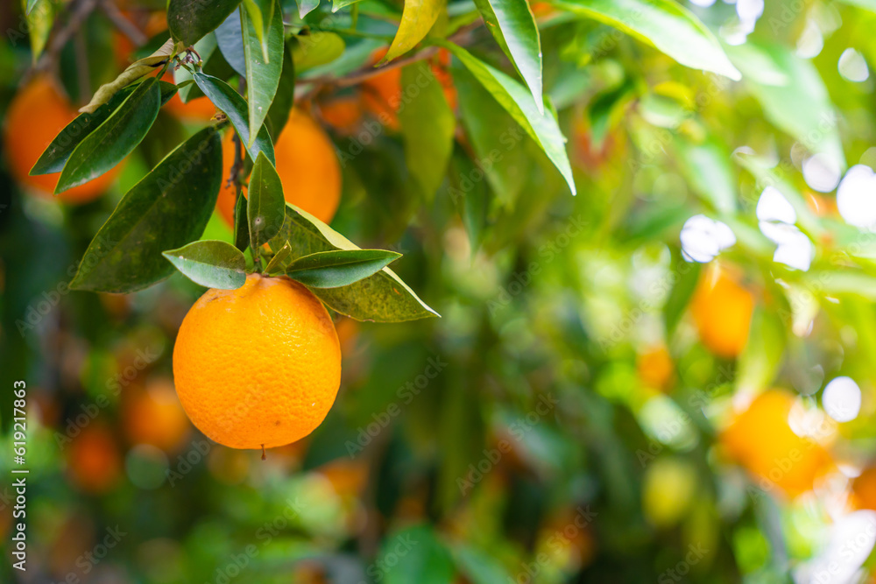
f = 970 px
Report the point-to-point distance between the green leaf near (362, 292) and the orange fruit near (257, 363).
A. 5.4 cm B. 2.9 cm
A
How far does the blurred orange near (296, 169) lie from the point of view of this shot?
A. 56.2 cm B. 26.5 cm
A
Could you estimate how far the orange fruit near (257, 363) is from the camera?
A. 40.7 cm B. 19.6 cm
A
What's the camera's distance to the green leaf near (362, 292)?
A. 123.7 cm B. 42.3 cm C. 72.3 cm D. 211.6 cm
B
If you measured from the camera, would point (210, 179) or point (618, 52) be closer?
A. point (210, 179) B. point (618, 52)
A
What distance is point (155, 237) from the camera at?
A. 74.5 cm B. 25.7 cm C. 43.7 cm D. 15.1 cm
C
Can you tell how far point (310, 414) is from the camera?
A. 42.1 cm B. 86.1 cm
A
